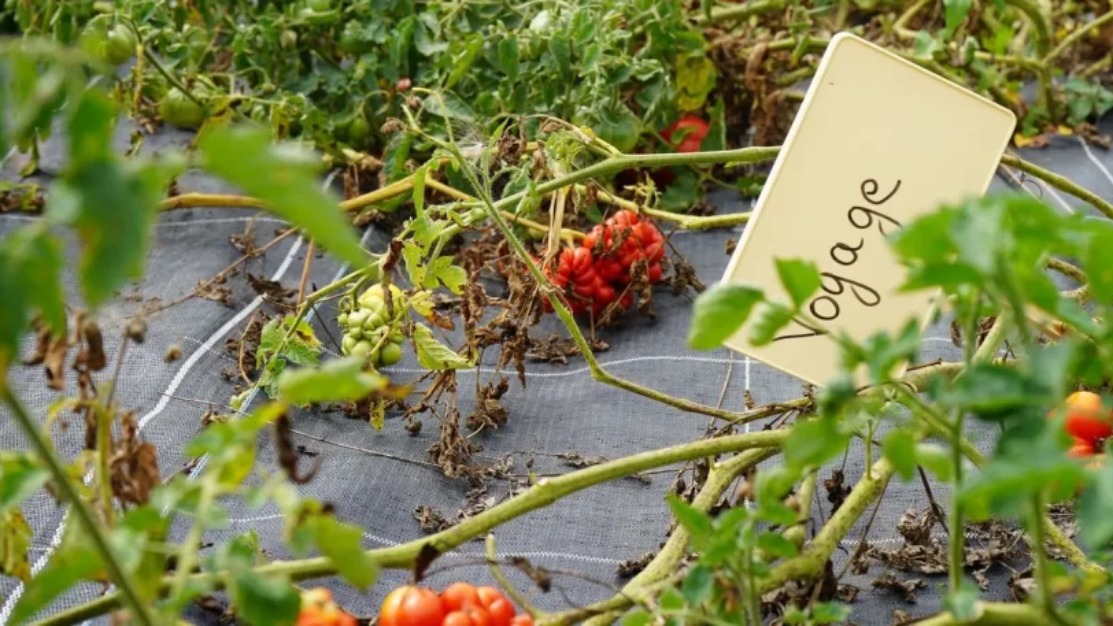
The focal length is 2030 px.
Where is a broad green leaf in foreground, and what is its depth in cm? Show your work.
Location: (281, 184)
Endpoints: (211, 130), (370, 258)
Size in pixels = √((370 - 211)² + (258 - 130)²) = 204 px
Physical size ≈ 7.4 cm
Distance = focal length · physical size / size in pixels = 2030 · 7.4 / 204 = 73.6 cm
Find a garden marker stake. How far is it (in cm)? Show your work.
Location: (860, 196)
Endpoints: (773, 365), (924, 69)
Size in pixels = √((924 - 773)² + (365 - 69)²) = 332 px
Physical size ≈ 18.6 cm
Distance = focal length · physical size / size in pixels = 2030 · 18.6 / 332 = 113.7 cm
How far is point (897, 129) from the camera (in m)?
1.140
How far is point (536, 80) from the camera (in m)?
1.412
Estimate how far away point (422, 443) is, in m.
1.230
